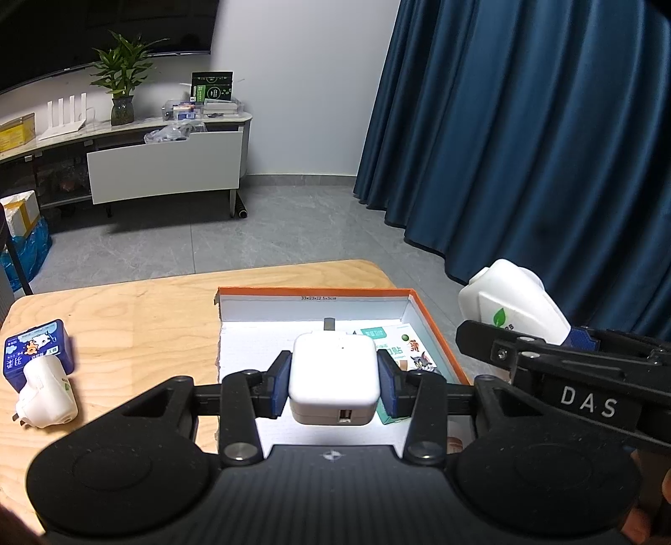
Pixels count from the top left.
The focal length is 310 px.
Give me the range from the camera to point 326,79. Give it in centimeters.
Answer:
138.7
Depth reading at point 451,82 (centimeters)?
Answer:
108.0
Is it point 429,73 or point 86,264 that's farther from the camera?
Answer:
point 429,73
If I drew a straight line from point 429,73 to point 308,349, how long would it be (centimeters)?
Answer:
144.9
Is point 346,96 nearer than 320 centimeters to the camera or not? Reply YES or NO.
Answer:
YES
Depth estimate for point 308,349, please. Give it in centimeters.
Answer:
14.0
Give me the range from the camera to point 462,60. Give it in centimeters.
Answer:
96.2
